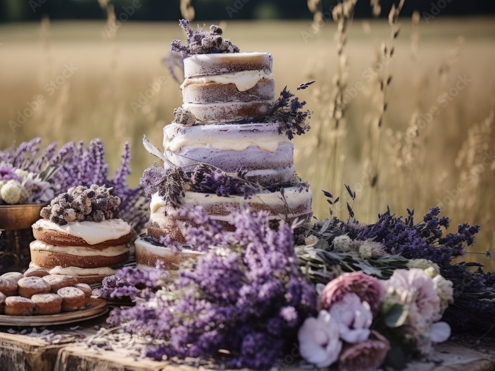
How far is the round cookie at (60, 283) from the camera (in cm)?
297.1
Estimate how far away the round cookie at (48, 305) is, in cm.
279.1
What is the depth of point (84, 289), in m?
2.93
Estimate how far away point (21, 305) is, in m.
2.77
